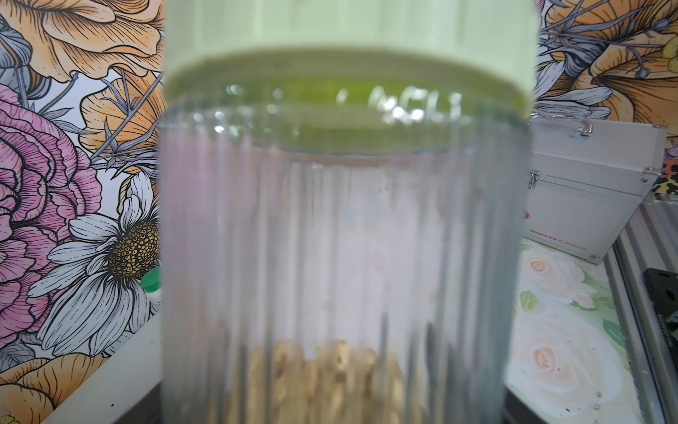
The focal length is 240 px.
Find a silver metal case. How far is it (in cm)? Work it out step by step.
Pixel: (587, 190)
Edge pixels: (587, 260), (599, 120)
Apparent size = √((599 − 587)² + (260 − 120)²) = 141 px
True size ≈ 22.3 cm
Depth = focal length × true size / apparent size = 240 × 22.3 / 141 = 38.0 cm
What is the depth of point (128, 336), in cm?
46.1
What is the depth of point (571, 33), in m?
0.418
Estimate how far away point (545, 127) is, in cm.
43.0
